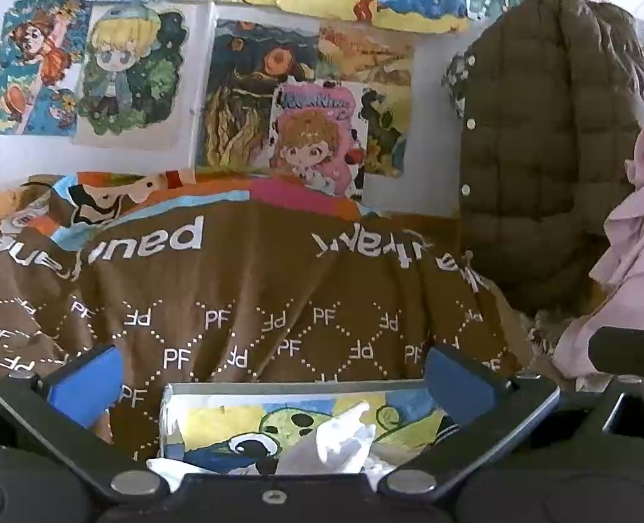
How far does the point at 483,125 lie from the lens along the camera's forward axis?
912mm

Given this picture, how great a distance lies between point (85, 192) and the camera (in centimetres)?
88.6

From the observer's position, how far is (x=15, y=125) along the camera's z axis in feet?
3.17

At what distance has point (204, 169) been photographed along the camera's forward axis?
1.08m

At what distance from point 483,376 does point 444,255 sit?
737mm

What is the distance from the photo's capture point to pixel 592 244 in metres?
0.74

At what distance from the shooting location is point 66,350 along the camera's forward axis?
0.48m

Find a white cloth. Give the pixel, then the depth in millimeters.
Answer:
[342, 439], 397 millimeters

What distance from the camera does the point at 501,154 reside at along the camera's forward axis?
0.88m

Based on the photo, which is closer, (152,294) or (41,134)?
(152,294)

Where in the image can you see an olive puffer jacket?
(546, 154)

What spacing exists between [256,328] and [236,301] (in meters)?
0.05

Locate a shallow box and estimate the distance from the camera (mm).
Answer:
(270, 390), 536 mm

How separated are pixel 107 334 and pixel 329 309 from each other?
0.999ft

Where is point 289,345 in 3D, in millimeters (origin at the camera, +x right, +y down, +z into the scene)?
(-41, 110, 608)

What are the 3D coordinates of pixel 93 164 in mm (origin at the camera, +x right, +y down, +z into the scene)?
(-557, -235, 1035)

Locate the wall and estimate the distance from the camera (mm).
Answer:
[429,105], 1182 mm

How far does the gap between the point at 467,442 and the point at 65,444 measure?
0.07 metres

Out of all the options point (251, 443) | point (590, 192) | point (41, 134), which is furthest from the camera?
point (41, 134)

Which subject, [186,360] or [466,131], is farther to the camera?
[466,131]

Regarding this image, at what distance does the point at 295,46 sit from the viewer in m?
1.07
